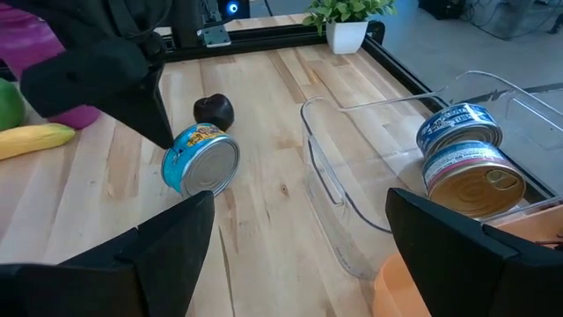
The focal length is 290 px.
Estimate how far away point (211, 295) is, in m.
0.26
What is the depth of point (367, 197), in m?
0.34
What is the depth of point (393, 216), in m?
0.10
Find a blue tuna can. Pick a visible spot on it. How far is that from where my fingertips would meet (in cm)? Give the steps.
Where the fingertips would meet: pixel (307, 205), depth ≈ 10.9 cm
Blue tuna can: pixel (200, 162), depth ≈ 28.6 cm
Forward = object depth − fingertip depth = 28.6 − 10.9 = 17.7 cm
Right of the fingertips ≈ -9.1 cm
Down from the fingertips ≈ -1.2 cm
Straight-line distance = √(forward² + right² + down²) = √(17.7² + (-9.1)² + (-1.2)²) = 19.9 cm
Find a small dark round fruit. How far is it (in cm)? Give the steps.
Location: (214, 111)
Edge pixels: (194, 104), (234, 116)
Size in the image = √((234 − 194)² + (116 − 104)²) = 42 px
Actual size ≈ 5.6 cm
Depth = focal length × actual size ÷ size in the image = 290 × 5.6 ÷ 42 = 38.7 cm
